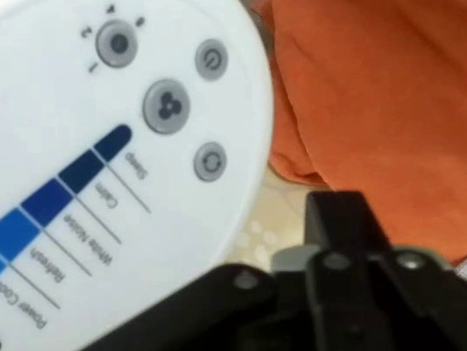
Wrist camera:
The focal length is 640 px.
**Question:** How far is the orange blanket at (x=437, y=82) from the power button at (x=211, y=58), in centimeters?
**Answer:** Around 37.6 centimeters.

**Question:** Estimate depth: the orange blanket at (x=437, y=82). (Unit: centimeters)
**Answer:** The depth is 52.3 centimeters.

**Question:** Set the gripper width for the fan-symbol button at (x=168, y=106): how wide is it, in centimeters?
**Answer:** It's about 1.4 centimeters across.

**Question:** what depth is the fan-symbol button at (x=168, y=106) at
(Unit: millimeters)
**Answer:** Its depth is about 189 millimeters.

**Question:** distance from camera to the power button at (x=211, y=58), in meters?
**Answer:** Approximately 0.196 meters.

